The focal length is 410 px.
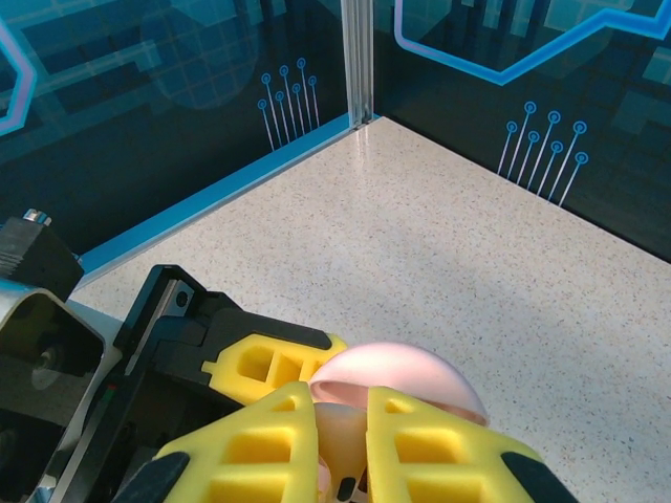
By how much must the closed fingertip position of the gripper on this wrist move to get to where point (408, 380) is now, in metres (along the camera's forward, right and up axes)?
(0.008, 0.016, 0.004)

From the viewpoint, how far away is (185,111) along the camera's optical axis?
24.77 inches

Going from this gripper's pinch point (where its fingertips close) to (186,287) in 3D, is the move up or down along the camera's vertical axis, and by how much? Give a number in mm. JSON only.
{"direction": "up", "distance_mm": 23}

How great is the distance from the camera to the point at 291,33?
2.206 ft

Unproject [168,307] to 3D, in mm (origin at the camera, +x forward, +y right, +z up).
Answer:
(146, -60, -19)

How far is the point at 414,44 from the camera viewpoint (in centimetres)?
68.0

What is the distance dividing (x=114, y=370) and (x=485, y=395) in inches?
16.04

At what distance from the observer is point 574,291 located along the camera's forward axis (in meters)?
0.521

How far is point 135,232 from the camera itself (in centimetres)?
67.1

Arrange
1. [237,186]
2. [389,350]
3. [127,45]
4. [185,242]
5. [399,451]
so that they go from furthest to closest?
[237,186] → [185,242] → [127,45] → [389,350] → [399,451]

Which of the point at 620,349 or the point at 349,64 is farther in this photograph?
the point at 349,64

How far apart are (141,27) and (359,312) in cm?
46.6

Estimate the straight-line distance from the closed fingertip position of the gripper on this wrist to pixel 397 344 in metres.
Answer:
0.024

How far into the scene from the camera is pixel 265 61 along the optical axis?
26.44 inches

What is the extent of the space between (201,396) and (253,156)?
2.201 feet

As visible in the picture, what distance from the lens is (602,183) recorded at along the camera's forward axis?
0.557 meters

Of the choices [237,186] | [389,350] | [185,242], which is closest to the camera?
[389,350]

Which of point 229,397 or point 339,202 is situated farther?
point 339,202

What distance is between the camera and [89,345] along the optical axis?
0.107 meters

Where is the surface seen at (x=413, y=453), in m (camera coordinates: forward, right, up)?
(0.072, 0.014, -0.035)

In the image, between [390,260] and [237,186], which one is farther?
[237,186]

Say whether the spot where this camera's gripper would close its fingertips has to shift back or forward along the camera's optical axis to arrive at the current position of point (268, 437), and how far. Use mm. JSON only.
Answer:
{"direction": "back", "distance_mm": 22}

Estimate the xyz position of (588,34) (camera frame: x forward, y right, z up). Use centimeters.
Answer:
(47.7, 29.6, 26.1)

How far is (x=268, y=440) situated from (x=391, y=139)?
0.747 meters

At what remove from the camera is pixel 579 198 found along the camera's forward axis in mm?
595

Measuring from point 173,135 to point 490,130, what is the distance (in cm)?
50.1

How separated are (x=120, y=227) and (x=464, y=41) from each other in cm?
61.2
